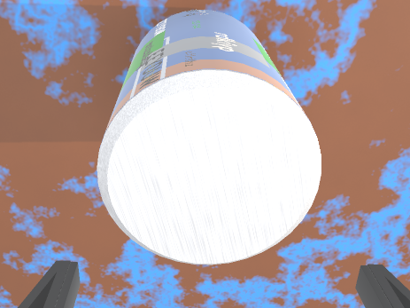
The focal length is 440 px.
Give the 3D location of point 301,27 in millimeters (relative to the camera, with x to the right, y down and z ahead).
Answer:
(49, -64, 232)

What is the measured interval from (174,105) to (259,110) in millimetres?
25

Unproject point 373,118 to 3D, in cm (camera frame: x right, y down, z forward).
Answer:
(9.5, -2.0, 25.7)

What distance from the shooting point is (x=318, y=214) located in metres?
0.286

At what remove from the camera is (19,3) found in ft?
0.717

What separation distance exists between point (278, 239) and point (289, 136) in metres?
0.039

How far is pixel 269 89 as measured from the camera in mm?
133

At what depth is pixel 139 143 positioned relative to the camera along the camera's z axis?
5.35 inches

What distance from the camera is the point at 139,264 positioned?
0.983 ft

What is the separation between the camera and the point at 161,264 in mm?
300

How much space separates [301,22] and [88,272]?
8.26 inches

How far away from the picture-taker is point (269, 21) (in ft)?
0.752

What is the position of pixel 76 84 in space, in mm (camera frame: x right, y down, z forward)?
(-71, -38, 240)

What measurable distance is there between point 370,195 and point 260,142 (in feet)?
0.555

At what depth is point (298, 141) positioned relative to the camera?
0.452 ft

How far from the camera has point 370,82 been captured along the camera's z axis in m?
0.247

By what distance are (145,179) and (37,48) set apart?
129mm
